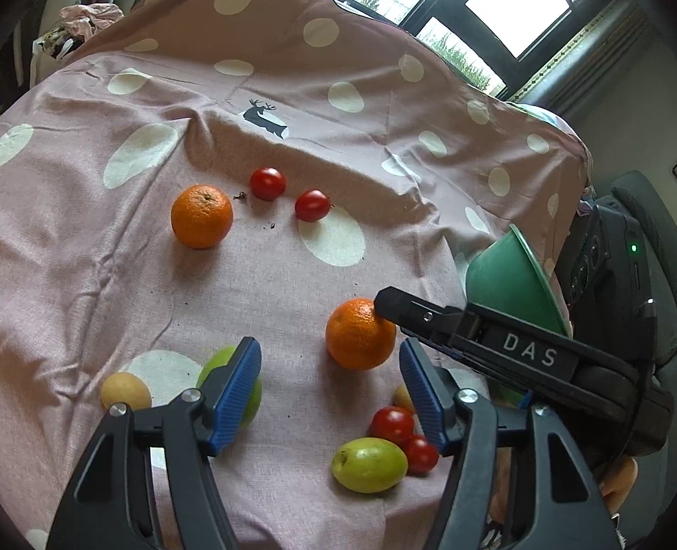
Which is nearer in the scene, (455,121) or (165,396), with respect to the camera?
(165,396)

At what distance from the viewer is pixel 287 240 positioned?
0.208m

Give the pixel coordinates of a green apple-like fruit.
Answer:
(253, 406)

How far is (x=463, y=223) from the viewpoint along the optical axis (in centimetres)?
39.7

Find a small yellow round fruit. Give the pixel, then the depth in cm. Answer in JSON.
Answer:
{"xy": [125, 390], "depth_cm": 8.5}

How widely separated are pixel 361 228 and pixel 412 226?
60 mm

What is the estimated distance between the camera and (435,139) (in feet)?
1.537

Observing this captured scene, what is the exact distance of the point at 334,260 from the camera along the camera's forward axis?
8.77 inches

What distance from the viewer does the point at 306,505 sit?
98 mm

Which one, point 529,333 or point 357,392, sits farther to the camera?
point 357,392

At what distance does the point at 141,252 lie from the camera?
0.444ft

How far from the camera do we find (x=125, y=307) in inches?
4.52

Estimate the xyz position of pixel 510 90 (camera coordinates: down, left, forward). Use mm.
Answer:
(-947, -892, 932)

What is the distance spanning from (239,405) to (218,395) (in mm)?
13

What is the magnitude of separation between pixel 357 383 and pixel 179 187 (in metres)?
0.194

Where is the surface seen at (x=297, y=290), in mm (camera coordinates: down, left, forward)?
(11, 29, 189)

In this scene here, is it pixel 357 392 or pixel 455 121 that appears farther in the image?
pixel 455 121

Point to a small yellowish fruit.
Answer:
(403,397)

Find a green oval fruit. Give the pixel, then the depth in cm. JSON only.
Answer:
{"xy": [369, 464], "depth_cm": 11.4}

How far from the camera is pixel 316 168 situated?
0.781 ft

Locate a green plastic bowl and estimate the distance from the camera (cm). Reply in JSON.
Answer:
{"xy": [509, 281], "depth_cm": 19.1}
